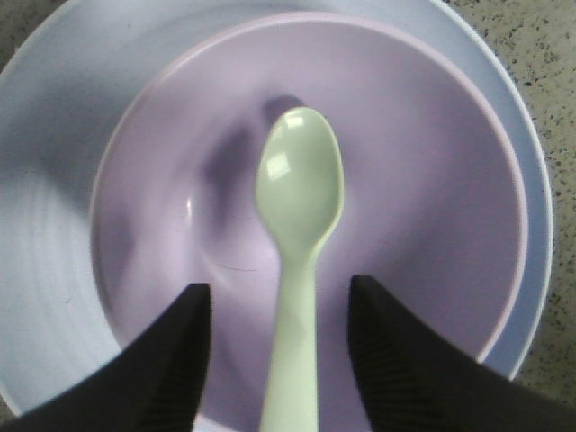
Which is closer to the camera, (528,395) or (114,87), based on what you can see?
(528,395)

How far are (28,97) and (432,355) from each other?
0.527 feet

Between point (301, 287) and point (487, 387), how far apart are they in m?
0.080

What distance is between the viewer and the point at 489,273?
14.7 cm

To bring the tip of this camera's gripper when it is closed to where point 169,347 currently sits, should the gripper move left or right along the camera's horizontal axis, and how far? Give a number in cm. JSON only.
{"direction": "left", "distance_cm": 2.2}

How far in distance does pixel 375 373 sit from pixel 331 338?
0.200 ft

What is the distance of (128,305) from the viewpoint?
0.451 ft

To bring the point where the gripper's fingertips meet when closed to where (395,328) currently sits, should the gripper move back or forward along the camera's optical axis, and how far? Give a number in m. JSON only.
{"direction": "back", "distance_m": 0.028}

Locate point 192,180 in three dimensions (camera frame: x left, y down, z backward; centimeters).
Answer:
(3.4, -0.6, -17.2)

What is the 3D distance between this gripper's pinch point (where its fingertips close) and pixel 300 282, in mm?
26

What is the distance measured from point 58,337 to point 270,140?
116 millimetres

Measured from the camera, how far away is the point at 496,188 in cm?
14.6

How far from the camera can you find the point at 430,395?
75mm

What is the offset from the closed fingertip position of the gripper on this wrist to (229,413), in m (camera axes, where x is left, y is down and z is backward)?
(0.016, 0.038, -0.020)

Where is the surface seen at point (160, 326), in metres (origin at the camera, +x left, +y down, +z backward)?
(0.024, 0.027, -0.091)

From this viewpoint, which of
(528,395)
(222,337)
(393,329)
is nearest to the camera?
(528,395)

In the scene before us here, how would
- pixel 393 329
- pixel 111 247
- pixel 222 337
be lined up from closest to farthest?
1. pixel 393 329
2. pixel 111 247
3. pixel 222 337

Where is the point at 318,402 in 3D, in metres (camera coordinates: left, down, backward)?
(-0.013, 0.069, -0.149)

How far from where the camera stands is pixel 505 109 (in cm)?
17.4

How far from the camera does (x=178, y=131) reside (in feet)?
0.504

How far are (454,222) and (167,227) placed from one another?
10.4cm

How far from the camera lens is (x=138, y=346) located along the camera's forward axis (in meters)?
0.084

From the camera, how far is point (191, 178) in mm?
172

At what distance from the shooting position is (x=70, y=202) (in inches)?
7.03

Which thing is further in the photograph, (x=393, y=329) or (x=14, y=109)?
(x=14, y=109)

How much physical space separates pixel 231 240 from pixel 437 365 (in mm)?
116

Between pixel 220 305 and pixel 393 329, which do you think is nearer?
pixel 393 329
